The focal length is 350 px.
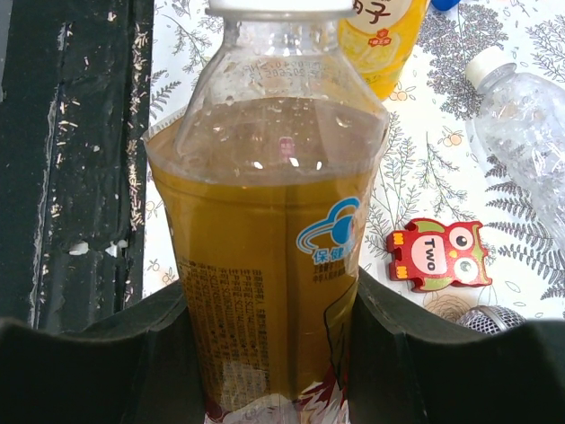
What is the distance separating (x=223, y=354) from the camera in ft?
0.303

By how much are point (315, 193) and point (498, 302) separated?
263 mm

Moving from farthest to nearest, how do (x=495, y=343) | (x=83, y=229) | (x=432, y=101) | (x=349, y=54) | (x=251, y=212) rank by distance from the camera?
1. (x=432, y=101)
2. (x=83, y=229)
3. (x=349, y=54)
4. (x=251, y=212)
5. (x=495, y=343)

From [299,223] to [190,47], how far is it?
1.082ft

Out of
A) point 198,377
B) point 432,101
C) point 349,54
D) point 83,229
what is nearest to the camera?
point 198,377

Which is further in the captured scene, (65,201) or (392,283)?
(65,201)

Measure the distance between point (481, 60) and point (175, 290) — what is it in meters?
0.304

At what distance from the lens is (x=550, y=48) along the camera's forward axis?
1.082 feet

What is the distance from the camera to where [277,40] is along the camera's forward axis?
0.238 ft

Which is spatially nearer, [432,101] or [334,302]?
[334,302]

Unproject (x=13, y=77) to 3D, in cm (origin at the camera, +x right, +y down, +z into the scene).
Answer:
(-26.0, -12.9, 33.8)

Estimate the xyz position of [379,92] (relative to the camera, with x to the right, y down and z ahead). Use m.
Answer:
(0.082, -0.101, 0.300)

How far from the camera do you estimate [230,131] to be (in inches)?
2.87

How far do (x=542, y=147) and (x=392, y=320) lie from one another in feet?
0.804

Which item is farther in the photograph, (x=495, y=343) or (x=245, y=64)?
(x=245, y=64)

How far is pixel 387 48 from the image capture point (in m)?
0.247

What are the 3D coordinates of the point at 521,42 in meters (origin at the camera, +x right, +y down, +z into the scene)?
(0.227, -0.161, 0.332)

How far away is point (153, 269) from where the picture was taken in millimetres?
280

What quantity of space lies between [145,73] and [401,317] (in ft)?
1.163

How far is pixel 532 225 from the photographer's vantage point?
0.923 ft

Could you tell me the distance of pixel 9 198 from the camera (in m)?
0.302

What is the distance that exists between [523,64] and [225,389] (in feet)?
1.245

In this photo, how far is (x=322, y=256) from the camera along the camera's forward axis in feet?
0.246
